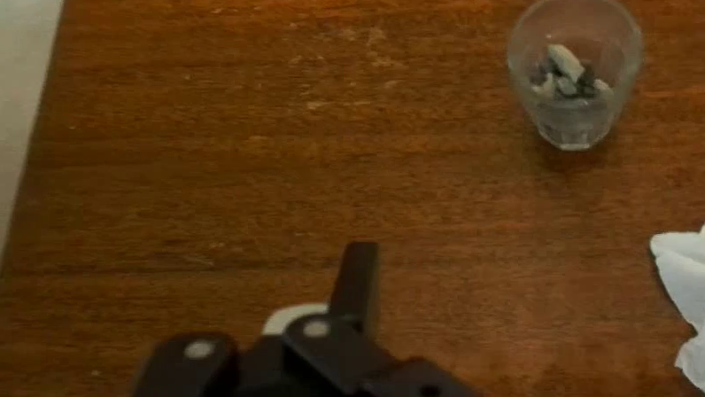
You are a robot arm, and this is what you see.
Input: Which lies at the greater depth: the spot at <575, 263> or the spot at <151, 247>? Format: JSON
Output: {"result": "spot at <151, 247>"}
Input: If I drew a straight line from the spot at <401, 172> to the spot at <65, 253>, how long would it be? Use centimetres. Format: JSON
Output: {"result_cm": 18.4}
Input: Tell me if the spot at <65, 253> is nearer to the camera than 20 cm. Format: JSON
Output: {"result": false}
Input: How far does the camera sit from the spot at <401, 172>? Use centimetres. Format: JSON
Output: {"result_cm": 31.8}
